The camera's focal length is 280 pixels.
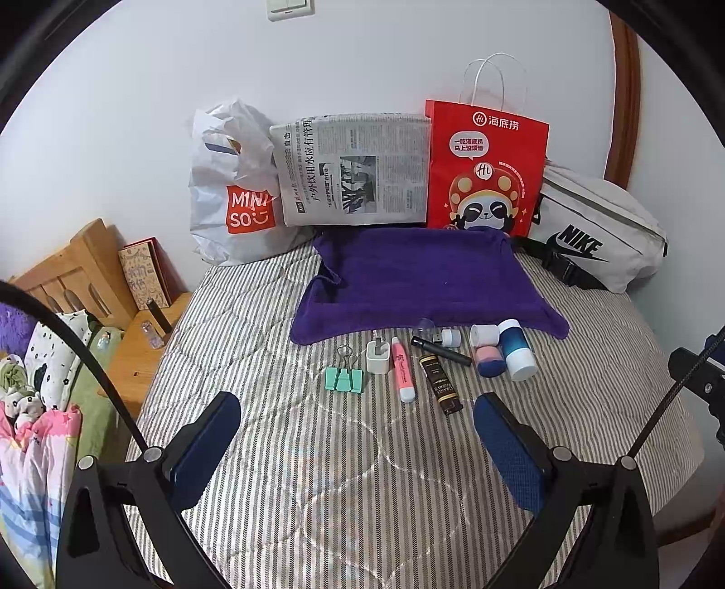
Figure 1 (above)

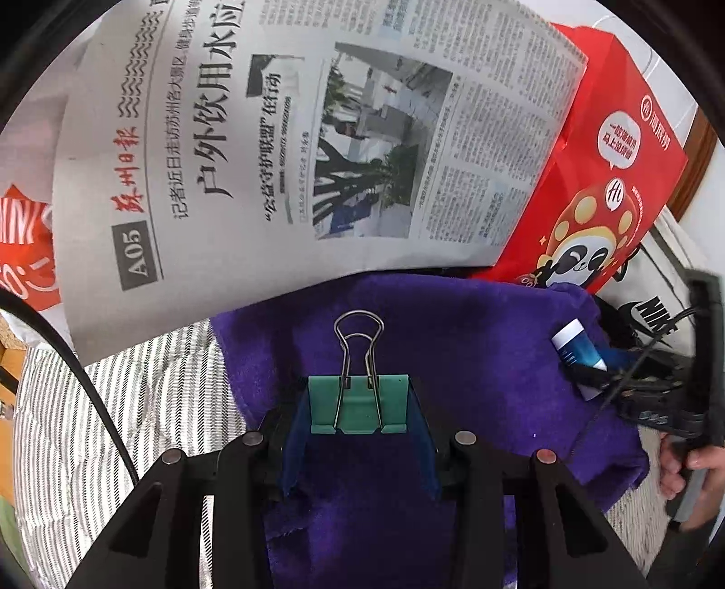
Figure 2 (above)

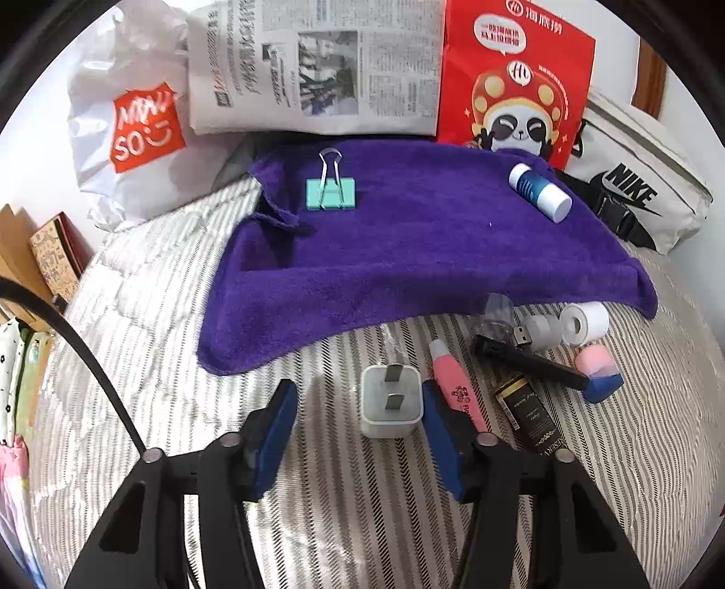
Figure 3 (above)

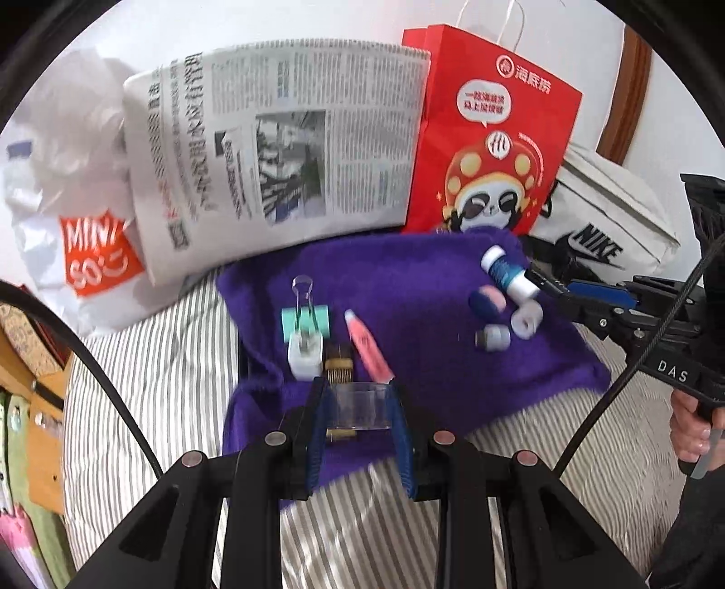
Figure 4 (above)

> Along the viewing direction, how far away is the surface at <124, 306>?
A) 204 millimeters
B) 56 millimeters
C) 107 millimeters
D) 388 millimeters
A
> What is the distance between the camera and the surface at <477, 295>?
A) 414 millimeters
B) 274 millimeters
B
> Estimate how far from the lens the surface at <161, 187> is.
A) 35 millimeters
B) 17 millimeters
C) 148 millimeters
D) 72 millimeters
C
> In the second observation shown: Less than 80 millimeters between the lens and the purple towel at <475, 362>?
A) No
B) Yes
A
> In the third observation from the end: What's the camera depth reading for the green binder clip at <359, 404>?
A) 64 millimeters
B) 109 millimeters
B
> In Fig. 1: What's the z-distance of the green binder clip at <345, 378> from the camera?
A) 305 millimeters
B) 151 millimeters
A
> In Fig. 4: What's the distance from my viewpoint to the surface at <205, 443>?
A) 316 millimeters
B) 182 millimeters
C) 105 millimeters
B
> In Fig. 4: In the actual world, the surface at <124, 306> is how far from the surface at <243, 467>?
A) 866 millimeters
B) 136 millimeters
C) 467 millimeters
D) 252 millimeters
D
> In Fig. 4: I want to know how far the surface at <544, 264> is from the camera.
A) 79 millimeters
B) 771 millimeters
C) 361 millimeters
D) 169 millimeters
C
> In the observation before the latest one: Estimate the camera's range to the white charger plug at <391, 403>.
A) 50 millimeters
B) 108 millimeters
B
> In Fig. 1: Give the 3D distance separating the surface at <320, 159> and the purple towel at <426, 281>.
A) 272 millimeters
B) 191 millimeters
A
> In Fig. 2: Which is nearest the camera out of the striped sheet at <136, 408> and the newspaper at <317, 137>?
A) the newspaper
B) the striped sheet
A
